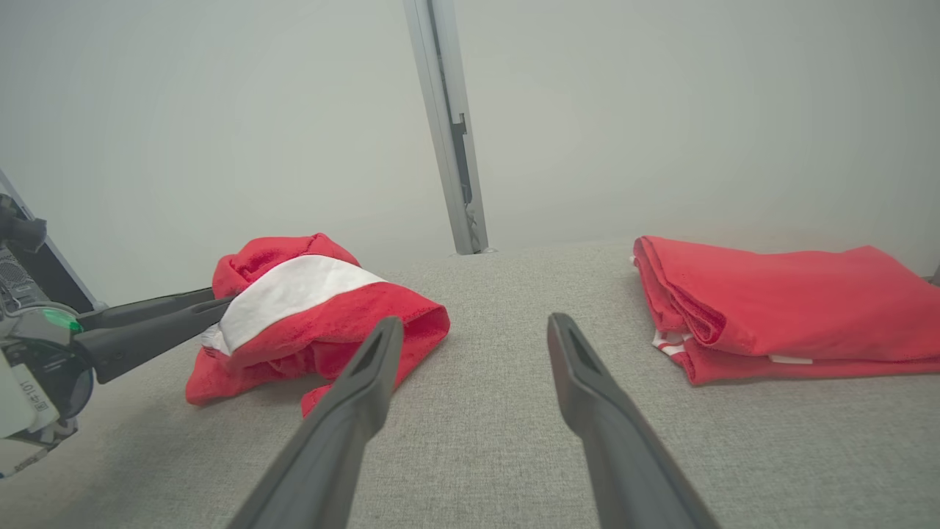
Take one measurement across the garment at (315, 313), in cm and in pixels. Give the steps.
Real size ≈ 13.4 cm
Edges: (219, 322), (434, 302)
Apparent size = √((434 - 219)² + (322 - 302)²) = 216 px
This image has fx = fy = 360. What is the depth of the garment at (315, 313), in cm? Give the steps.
Depth = focal length · real size / apparent size = 360 · 13.4 / 216 = 22.3 cm
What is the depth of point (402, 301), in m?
0.247
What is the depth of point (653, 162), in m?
0.631
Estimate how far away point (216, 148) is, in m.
0.681
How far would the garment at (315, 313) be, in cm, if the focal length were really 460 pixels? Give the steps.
Depth = focal length · real size / apparent size = 460 · 13.4 / 216 = 28.5 cm
